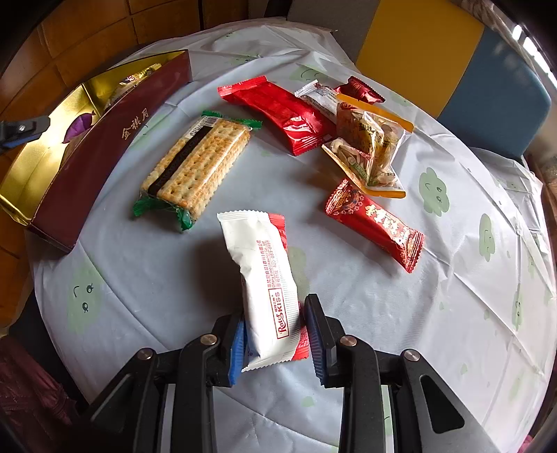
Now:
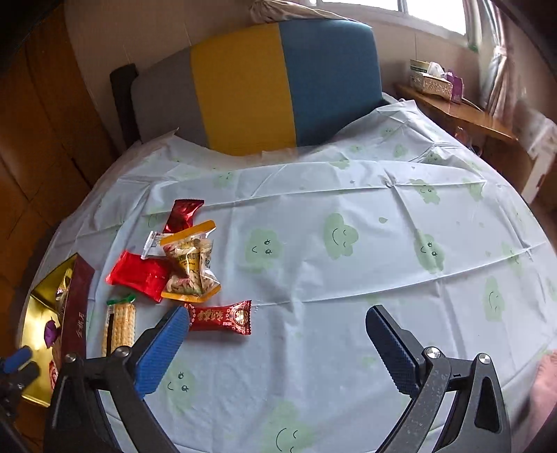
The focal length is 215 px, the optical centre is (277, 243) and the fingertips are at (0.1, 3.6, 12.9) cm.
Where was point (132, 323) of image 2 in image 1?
[235, 156]
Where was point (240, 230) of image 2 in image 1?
[417, 156]
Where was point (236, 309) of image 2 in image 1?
[410, 234]
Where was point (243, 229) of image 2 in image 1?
[420, 158]
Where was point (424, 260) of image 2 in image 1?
[513, 313]
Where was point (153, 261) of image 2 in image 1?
[309, 108]
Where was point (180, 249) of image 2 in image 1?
[368, 119]
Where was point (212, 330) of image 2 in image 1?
[369, 239]
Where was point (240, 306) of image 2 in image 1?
[415, 233]
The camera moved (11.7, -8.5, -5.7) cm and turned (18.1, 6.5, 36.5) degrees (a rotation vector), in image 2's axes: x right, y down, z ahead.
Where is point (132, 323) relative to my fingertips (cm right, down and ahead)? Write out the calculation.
Match in image 1: (235, 156)
Lens distortion: too large to triangulate
Depth by eye ≈ 21.4 cm
Right of the camera ≈ -18.4 cm
Down from the camera ≈ 10.1 cm
Offset = (right, down, depth) - fingertips = (-18.4, 10.1, 21.4) - (0.1, 3.6, 12.9) = (-18.5, 6.5, 8.5) cm
Would the fingertips close on that exact spot? no
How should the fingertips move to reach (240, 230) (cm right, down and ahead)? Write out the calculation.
Match in image 1: (417, 156)
Lens distortion: too large to triangulate
Depth by eye ≈ 29.4 cm
Right of the camera = (x - centre x) × depth / focal length = (240 - 277) × 29.4 / 215 = -5.1 cm
Down from the camera = (y - centre y) × depth / focal length = (230 - 243) × 29.4 / 215 = -1.8 cm
Offset = (right, down, depth) - fingertips = (-5.1, -1.8, 29.4) - (0.1, 3.6, 12.9) = (-5.2, -5.4, 16.5) cm
Would the fingertips close on that exact spot? no
